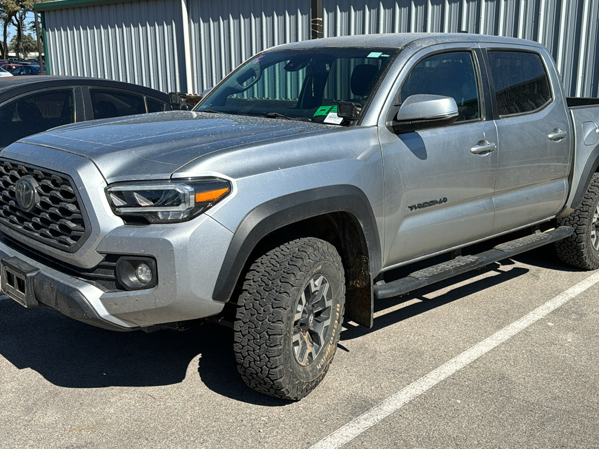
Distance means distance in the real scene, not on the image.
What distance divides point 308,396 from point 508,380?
1.18 metres

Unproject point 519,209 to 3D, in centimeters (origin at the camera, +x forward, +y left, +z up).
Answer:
(501, -162, 11)

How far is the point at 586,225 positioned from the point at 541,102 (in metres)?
1.20

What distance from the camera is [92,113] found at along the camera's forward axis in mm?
6216

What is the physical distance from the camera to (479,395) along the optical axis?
149 inches

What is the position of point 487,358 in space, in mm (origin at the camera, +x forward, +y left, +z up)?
(4266, -1175, -839)

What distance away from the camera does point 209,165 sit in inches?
127

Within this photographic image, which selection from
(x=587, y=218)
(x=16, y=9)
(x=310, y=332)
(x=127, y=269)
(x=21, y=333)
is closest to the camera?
(x=127, y=269)

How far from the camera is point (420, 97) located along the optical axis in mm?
4008

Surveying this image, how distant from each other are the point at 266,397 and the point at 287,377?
1.01 ft

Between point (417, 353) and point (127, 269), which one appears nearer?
point (127, 269)

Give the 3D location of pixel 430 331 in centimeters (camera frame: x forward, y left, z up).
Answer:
(471, -91, -74)

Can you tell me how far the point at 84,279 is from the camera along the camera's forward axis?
334 centimetres

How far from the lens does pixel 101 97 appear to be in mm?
6321

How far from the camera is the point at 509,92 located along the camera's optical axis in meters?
4.98

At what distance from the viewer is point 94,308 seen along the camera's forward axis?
320cm

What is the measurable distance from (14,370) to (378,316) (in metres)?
2.45

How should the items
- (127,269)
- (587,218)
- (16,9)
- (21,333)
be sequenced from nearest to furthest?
(127,269)
(21,333)
(587,218)
(16,9)

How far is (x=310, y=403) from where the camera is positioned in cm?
369

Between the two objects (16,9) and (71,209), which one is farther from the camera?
(16,9)

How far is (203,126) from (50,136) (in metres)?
0.86

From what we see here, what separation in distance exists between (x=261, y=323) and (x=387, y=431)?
820 mm

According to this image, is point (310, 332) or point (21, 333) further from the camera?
point (21, 333)
